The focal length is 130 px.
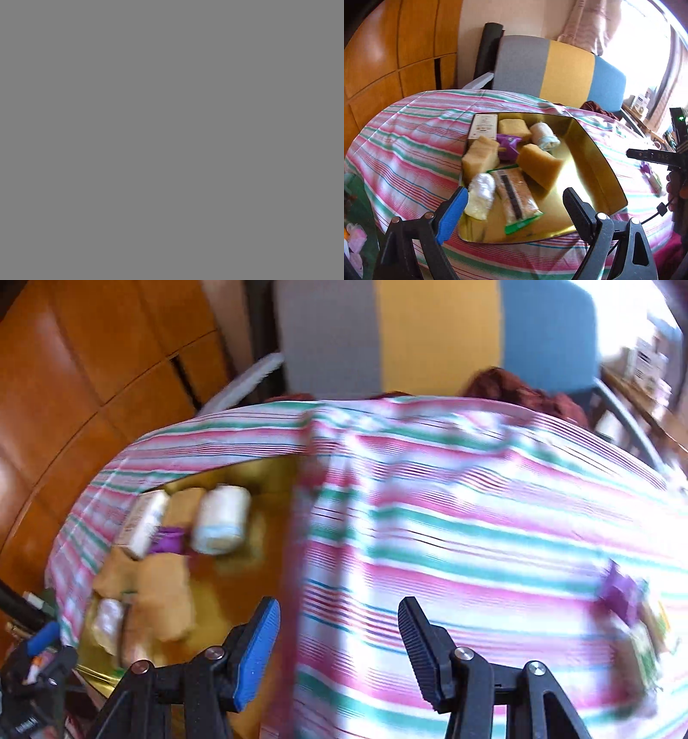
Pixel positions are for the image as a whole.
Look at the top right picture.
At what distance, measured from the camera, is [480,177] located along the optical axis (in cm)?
18.3

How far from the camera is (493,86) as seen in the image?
952 mm

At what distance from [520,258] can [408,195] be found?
0.728ft

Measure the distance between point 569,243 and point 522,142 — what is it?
226 mm

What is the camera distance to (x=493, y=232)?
0.543 ft

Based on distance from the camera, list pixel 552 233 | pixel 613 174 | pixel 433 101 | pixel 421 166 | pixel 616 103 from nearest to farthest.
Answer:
1. pixel 552 233
2. pixel 613 174
3. pixel 421 166
4. pixel 433 101
5. pixel 616 103

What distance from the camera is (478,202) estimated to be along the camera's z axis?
16.7 centimetres

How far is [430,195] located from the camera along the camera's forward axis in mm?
189

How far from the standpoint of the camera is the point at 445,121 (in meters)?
0.353

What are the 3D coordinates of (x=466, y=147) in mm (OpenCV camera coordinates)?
(-83, -5, 214)

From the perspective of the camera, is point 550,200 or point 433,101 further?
point 433,101

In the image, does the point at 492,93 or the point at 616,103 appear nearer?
the point at 492,93

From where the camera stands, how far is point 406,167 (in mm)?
217

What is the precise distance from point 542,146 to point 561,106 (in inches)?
15.59

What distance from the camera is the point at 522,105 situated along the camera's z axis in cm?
46.7

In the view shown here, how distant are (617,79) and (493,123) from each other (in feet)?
3.806

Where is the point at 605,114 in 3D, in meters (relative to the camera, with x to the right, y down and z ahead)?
(0.544, -0.220, 0.642)
